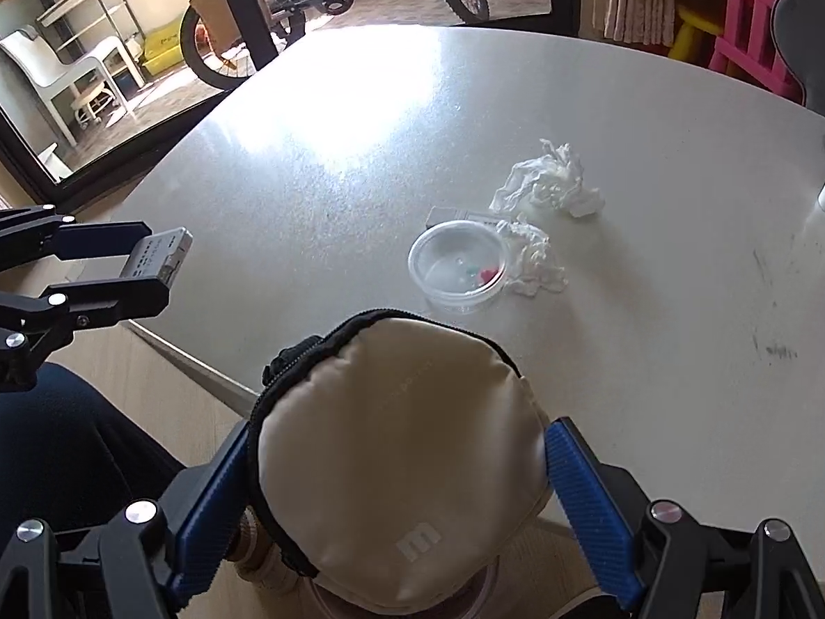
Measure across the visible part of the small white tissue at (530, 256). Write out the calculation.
Actual size ~ 4.5 cm
Edges: (524, 220), (537, 292)
Apparent size = sqrt((537 - 524)**2 + (292 - 220)**2) = 73 px
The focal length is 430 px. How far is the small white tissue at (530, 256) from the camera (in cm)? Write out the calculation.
Distance from the camera = focal length * actual size / apparent size = 430 * 4.5 / 73 = 26.5 cm
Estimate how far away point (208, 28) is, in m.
1.24
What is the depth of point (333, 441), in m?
0.10
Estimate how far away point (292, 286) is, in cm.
29.6
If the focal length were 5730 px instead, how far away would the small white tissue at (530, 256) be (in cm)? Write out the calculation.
Distance from the camera = focal length * actual size / apparent size = 5730 * 4.5 / 73 = 353.2 cm
